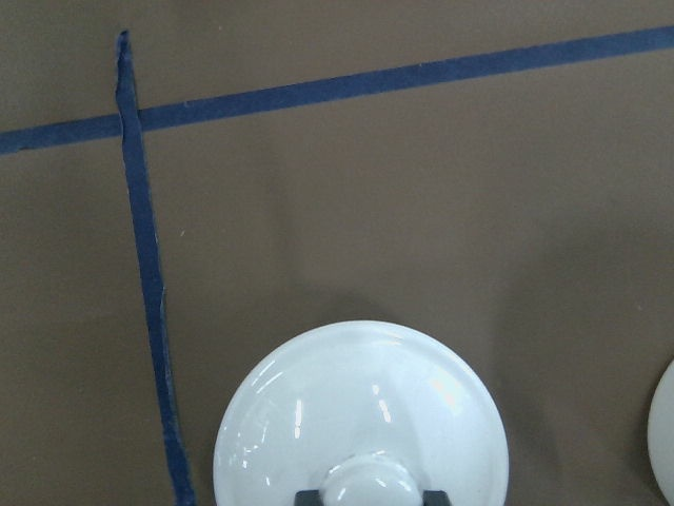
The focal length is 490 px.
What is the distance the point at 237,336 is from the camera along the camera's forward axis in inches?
8.18

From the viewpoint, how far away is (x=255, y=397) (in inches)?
7.47

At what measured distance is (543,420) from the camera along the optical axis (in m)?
0.205

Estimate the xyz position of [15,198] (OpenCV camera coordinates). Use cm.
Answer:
(-13.9, -2.5, 21.1)

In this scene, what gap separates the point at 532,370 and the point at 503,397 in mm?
17

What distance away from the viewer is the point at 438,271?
0.207 m

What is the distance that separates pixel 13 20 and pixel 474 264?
0.742 ft

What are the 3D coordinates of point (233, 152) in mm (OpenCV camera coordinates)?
(-45, -44, 209)

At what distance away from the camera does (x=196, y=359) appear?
208 mm

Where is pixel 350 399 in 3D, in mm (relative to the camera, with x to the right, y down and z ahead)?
(5, 54, 185)

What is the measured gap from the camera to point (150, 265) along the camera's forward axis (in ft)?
0.686

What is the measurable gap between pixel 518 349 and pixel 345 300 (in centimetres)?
7.5

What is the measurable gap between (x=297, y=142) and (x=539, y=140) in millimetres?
103

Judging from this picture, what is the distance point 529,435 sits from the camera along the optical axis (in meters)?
0.205

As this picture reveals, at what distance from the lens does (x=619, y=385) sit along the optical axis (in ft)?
0.671

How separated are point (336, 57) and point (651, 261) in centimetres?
15.9

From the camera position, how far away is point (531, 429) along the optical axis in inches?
8.06

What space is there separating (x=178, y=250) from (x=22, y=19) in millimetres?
123
